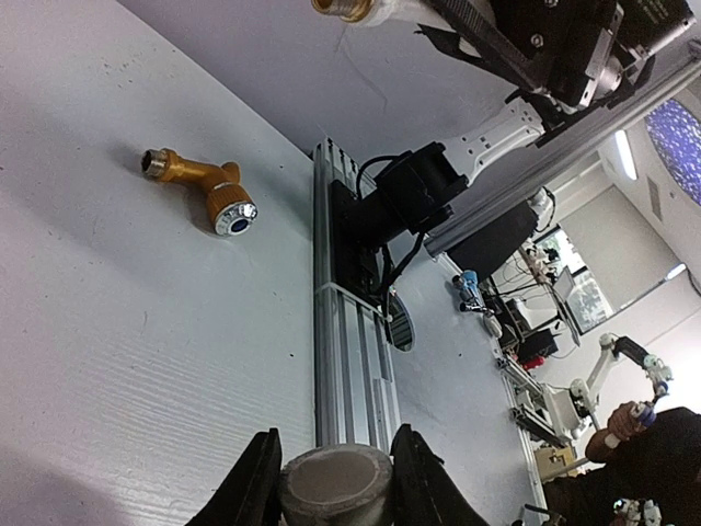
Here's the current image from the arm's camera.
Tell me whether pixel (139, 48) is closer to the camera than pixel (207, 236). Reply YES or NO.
NO

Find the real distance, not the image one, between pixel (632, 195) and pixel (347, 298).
225.2 inches

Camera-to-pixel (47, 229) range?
7.1 inches

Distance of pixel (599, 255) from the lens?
178.1 inches

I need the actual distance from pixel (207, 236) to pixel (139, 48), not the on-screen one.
10.5 inches

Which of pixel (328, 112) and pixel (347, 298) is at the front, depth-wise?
pixel (347, 298)

